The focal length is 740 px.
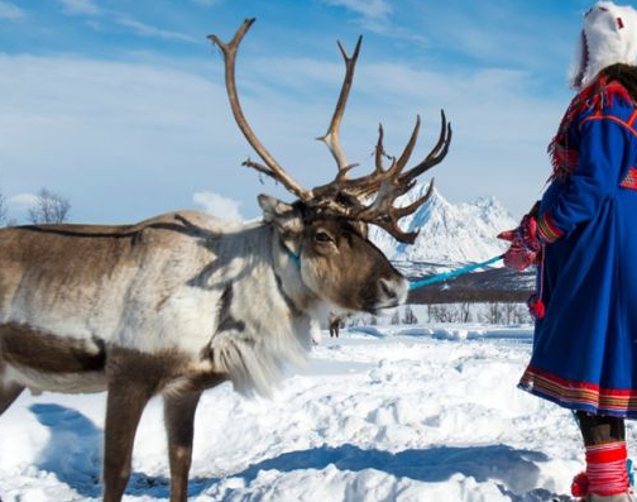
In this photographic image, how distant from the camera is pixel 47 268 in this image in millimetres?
4260

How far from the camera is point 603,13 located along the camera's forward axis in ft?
12.4

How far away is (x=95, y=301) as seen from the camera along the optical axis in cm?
407

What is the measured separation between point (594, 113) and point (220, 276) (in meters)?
2.15

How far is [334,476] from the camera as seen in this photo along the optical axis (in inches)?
168

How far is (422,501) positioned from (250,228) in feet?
6.00

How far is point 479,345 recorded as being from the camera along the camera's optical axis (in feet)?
48.5

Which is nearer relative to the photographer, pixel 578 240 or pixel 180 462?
pixel 578 240

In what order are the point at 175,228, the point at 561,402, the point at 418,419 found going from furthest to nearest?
the point at 418,419 → the point at 175,228 → the point at 561,402

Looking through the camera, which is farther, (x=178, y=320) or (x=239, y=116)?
(x=239, y=116)

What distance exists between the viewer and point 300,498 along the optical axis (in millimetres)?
4077

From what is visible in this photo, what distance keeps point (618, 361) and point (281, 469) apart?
8.43 feet

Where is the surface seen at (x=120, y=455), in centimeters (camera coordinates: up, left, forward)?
(-109, 105, 395)

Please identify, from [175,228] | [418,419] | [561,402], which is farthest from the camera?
[418,419]

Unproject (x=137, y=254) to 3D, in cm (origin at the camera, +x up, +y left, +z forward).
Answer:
(-2, 102, 417)

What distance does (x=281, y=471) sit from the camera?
5101 millimetres

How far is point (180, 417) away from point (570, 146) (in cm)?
274

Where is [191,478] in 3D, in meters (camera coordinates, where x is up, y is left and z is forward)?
(-1.69, 0.94, 5.47)

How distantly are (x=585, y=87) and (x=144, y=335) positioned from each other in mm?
2653

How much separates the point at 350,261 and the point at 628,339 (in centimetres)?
148

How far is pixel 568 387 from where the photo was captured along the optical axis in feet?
11.8

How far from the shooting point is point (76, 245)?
4.33m

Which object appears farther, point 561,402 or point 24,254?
point 24,254
